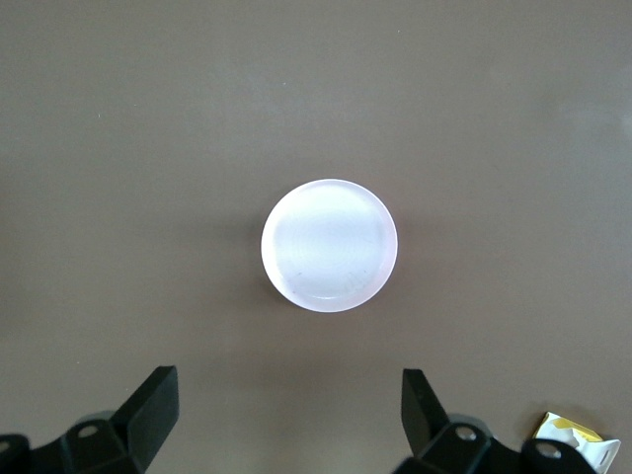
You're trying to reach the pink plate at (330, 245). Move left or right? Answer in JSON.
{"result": "right"}
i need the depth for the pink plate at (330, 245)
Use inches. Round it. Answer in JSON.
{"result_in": 21}
